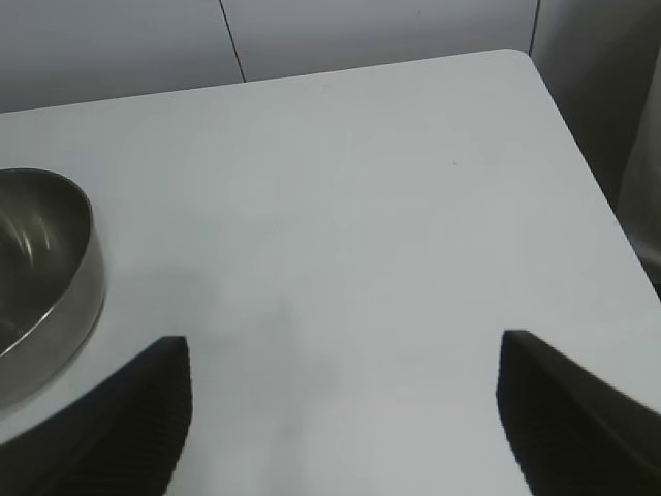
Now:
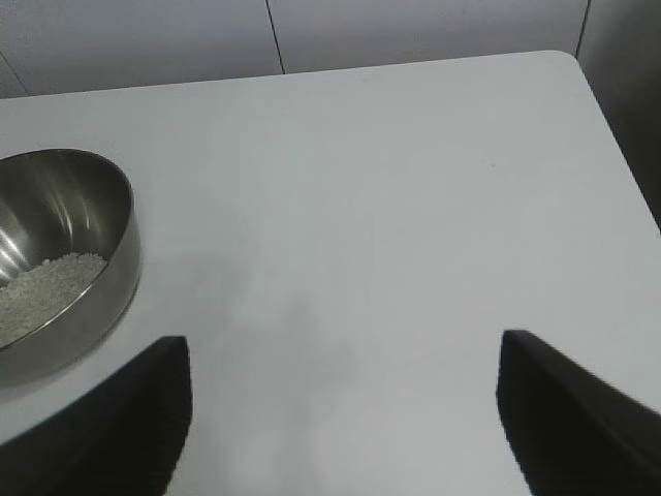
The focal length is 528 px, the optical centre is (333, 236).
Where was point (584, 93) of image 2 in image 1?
[540, 89]
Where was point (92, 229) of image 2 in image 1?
[52, 251]
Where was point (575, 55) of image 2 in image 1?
[529, 53]
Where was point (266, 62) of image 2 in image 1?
[228, 71]
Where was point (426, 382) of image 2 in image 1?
[404, 383]
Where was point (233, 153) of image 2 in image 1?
[197, 164]
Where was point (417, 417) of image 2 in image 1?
[398, 419]
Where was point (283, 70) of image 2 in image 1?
[243, 78]
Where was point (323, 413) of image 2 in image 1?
[303, 422]
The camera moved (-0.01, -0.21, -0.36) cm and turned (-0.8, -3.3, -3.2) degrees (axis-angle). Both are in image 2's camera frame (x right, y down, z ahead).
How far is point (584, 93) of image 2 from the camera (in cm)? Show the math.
Same point in image 1: (540, 89)
Lens distortion: small
Corrected for the turn = (540, 89) rotated by (0.8, 3.3, 3.2) degrees = (585, 90)
Disparity in y = 90 - 93 = -3 px, too small to triangulate
Depth by eye ≈ 57.4 cm
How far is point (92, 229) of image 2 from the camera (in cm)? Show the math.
Same point in image 1: (52, 251)
Lens distortion: small
Corrected for the turn = (52, 251) rotated by (0.8, 3.3, 3.2) degrees = (90, 229)
Disparity in x = 90 - 92 = -2 px, too small to triangulate
Depth by eye ≈ 48.7 cm
